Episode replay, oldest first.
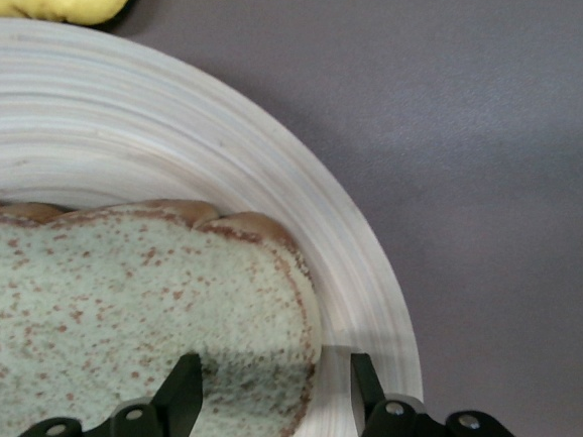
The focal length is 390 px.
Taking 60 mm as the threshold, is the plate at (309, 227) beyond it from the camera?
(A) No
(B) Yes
B
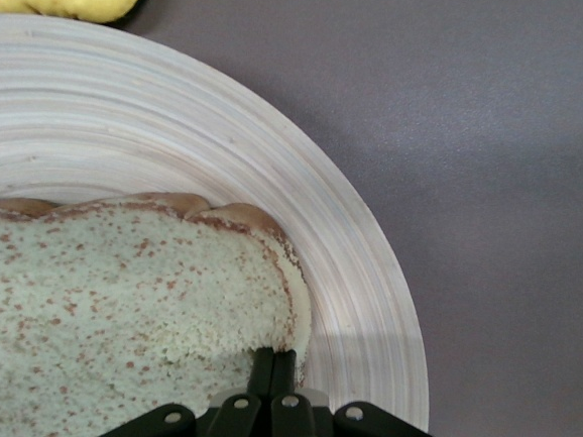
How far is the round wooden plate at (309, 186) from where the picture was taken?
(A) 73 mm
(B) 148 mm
B
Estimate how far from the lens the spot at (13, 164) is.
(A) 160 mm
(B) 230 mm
A
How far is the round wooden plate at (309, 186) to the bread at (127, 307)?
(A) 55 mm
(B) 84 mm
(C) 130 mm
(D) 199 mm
B
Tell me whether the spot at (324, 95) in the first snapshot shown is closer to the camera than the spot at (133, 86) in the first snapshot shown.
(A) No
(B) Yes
A
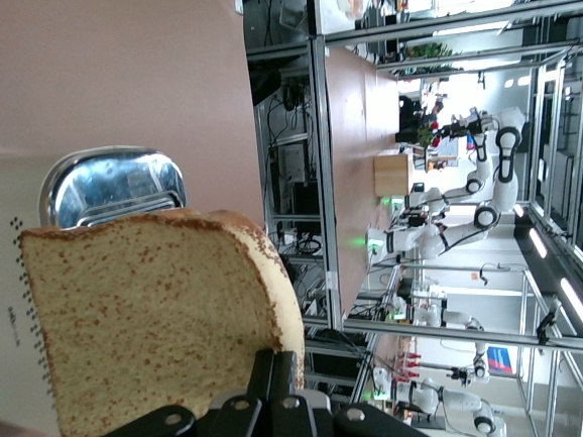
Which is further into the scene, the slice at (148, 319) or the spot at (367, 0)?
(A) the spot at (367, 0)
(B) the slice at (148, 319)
A
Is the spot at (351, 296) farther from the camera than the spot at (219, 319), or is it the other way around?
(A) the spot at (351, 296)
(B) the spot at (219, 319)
A
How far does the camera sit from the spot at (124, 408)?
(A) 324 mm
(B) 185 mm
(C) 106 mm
B
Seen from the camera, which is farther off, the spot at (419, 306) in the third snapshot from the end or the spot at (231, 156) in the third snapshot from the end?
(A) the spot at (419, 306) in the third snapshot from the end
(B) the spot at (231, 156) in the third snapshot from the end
A
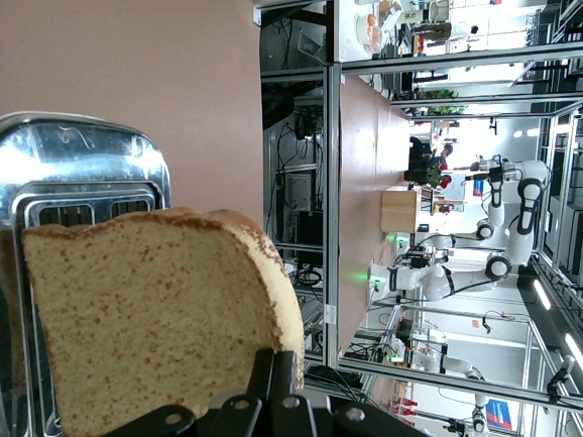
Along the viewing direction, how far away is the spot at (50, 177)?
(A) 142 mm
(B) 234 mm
B
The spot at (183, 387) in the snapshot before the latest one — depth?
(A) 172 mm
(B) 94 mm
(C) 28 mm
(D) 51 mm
A
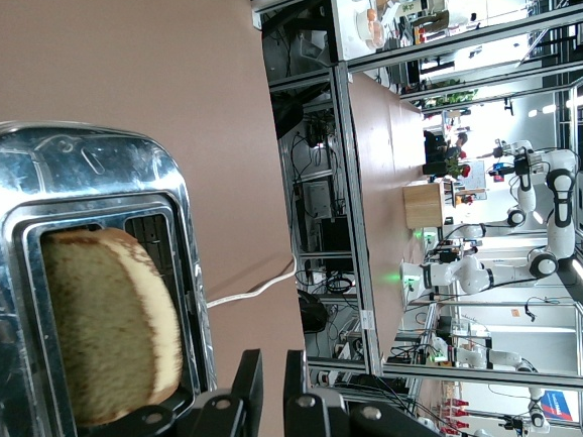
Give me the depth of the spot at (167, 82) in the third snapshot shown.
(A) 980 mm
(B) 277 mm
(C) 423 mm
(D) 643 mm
D
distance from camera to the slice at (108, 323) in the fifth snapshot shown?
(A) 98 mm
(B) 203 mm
B
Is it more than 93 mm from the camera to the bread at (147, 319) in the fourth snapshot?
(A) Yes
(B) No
A
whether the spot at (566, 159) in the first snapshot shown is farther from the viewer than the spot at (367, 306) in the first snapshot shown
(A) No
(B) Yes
B
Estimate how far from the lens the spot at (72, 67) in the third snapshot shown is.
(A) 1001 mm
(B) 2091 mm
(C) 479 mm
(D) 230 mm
C
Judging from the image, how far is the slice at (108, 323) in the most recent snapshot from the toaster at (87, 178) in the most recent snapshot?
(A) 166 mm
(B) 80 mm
B
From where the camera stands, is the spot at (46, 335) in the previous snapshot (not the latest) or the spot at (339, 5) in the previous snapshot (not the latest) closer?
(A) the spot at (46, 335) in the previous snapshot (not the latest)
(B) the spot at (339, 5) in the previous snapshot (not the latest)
A
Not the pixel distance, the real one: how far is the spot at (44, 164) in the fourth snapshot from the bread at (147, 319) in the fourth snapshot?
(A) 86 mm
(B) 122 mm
B
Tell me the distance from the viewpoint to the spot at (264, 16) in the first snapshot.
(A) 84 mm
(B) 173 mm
B
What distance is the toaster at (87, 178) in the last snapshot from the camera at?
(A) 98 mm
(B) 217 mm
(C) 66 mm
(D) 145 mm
B
